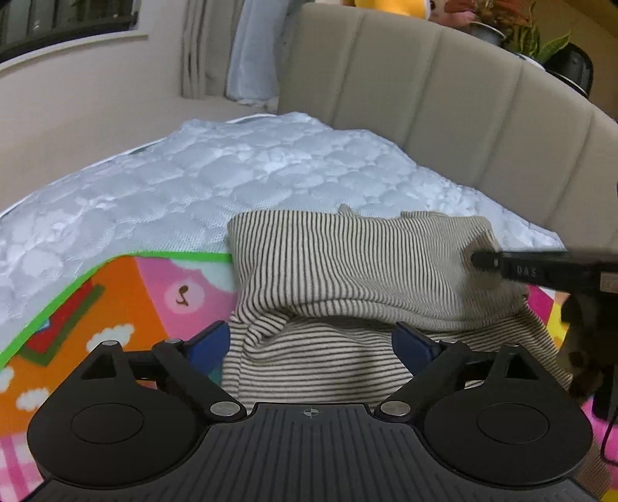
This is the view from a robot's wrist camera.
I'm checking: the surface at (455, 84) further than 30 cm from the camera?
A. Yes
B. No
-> A
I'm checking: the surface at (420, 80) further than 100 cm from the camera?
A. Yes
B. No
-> B
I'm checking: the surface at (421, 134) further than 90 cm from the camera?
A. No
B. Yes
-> A
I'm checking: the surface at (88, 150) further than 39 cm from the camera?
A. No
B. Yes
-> B
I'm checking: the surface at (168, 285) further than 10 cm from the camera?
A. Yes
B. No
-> A
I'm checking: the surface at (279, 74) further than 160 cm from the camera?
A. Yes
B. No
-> B
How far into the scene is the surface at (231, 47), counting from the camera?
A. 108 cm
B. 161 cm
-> A
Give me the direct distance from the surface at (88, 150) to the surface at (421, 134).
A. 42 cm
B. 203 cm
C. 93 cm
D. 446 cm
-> C
